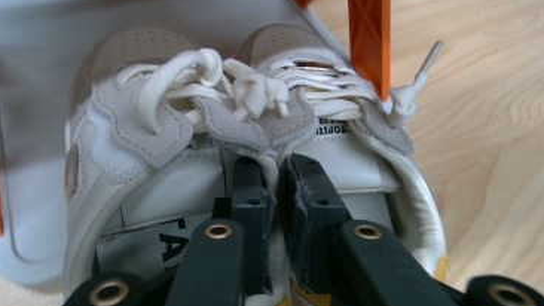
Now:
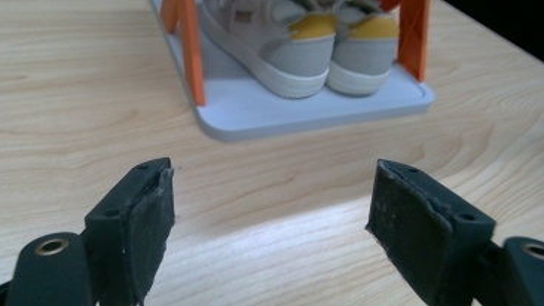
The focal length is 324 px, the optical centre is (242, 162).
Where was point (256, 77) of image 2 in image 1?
hidden
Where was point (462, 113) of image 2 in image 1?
[450, 141]
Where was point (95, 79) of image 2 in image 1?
out of view
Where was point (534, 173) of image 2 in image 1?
out of view
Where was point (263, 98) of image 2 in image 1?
hidden
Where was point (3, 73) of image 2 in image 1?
out of view
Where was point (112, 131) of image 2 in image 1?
out of view
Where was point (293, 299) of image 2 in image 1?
out of view
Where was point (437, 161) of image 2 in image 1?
hidden
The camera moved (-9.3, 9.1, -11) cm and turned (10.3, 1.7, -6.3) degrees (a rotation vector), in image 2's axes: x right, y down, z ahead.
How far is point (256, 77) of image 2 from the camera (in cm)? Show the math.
Same point in image 1: hidden, so can't triangulate
Depth ≈ 29.6 cm
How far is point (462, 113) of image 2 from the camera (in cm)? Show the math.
Same point in image 1: (450, 141)
Lens distortion: small
Without the rotation = (450, 141) rotated by (-10.3, -1.7, 6.3) degrees = (437, 222)
Shift in y = 222 − 113 = 109 px
Pixels from centre = 222 − 162 = 60 px
Depth = (focal length × move down − pixels from centre × move ahead) ÷ shift = (324 × 9.1 − 60 × (-11)) ÷ 109 = (2948.4 − (-660)) ÷ 109 = 3608.4 ÷ 109 = 33.1 cm
